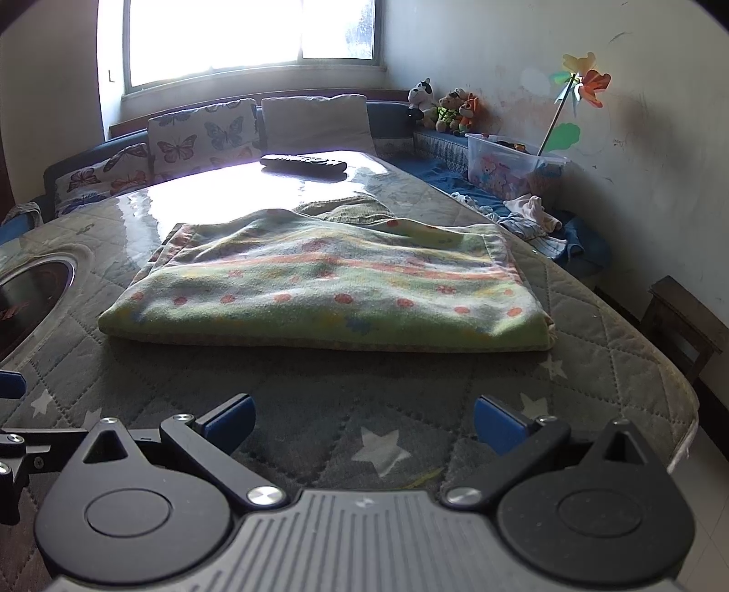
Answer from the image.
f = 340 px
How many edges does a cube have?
Twelve edges
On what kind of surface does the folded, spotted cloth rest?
A grey quilted cover with stars
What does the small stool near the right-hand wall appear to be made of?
Wood
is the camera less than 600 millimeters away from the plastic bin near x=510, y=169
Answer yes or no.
no
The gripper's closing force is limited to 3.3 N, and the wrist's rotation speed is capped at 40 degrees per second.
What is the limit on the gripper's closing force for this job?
The gripper's closing force is limited to 3.3 N.
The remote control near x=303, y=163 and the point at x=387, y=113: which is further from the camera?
the point at x=387, y=113
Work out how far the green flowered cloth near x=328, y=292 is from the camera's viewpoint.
roughly 199 millimeters
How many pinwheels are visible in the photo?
One pinwheel
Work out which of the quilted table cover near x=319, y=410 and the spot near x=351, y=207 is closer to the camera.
the quilted table cover
